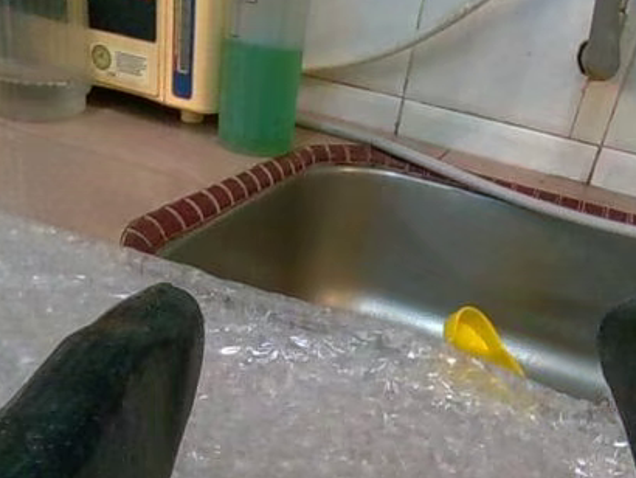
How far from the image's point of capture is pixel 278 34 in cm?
48.1

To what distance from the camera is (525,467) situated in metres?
0.170

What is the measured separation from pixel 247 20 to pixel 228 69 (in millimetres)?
40

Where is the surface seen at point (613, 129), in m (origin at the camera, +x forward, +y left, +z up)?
(0.581, -0.281, 0.104)

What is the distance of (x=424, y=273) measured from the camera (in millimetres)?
591

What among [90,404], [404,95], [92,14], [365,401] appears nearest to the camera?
[90,404]

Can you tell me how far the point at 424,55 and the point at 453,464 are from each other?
0.525 m

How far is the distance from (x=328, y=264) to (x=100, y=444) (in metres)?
0.528

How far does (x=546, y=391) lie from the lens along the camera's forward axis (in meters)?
0.203

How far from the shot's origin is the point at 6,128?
0.489 metres

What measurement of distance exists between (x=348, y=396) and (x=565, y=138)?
0.494m

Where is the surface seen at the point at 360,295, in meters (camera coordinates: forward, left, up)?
(0.606, -0.043, -0.055)

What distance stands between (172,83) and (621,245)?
400 mm

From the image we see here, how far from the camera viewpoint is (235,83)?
1.637ft

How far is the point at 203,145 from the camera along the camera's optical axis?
523mm

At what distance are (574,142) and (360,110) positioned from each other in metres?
0.220

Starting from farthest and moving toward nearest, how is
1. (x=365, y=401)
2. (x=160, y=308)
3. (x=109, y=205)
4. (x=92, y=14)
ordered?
1. (x=92, y=14)
2. (x=109, y=205)
3. (x=365, y=401)
4. (x=160, y=308)

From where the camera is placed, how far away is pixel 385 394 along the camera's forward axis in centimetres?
19.3

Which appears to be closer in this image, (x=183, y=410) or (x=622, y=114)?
(x=183, y=410)

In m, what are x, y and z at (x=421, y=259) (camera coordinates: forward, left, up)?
(0.588, -0.099, -0.020)

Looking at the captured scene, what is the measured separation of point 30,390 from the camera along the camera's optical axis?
67mm

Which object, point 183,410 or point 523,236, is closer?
point 183,410

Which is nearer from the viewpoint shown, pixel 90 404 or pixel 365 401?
pixel 90 404
